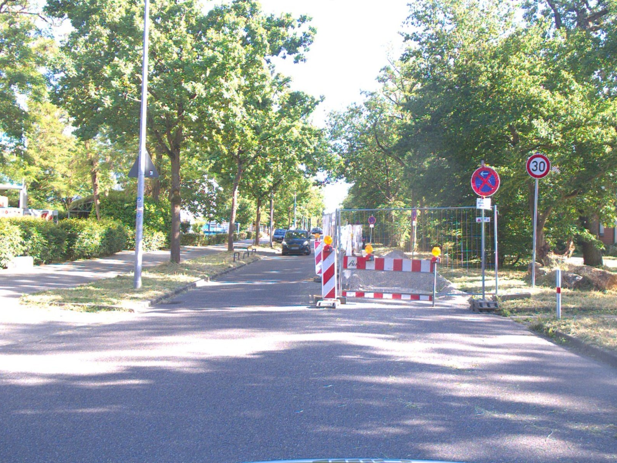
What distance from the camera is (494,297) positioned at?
1345 cm

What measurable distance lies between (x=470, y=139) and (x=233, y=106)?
814 centimetres

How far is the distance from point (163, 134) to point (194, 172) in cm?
1583

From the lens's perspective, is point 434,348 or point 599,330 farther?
point 599,330

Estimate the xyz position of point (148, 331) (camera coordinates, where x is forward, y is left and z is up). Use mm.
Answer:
(10056, 2559, -1523)

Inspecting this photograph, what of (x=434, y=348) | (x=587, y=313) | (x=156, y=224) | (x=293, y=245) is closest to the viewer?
(x=434, y=348)

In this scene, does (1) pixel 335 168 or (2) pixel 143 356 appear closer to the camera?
(2) pixel 143 356

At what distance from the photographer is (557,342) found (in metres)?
9.14

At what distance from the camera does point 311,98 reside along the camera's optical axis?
111 ft

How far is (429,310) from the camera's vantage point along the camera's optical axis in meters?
12.6

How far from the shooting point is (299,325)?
10.4 meters

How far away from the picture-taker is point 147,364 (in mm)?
7475

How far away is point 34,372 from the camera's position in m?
7.22

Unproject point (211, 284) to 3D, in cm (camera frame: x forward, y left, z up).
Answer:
(1914, 296, -155)

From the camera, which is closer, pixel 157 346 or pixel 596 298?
pixel 157 346

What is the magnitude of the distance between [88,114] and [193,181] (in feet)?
71.3

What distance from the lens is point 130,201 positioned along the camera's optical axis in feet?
121

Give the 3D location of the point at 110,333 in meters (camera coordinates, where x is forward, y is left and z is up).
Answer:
(9.95, 3.12, -1.53)

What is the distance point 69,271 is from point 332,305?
465 inches

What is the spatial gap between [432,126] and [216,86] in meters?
7.34

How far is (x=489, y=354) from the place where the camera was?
8.01 m

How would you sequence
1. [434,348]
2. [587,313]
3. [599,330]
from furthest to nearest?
[587,313]
[599,330]
[434,348]

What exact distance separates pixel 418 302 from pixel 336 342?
5.60 metres
